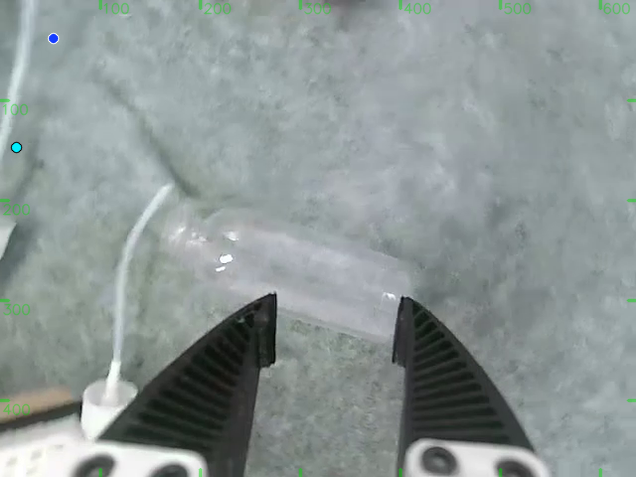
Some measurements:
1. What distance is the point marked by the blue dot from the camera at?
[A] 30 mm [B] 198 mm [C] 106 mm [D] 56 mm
B
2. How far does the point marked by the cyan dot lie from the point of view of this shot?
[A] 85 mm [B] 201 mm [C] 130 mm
B
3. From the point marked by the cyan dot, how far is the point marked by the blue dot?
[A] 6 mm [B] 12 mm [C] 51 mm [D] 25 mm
C
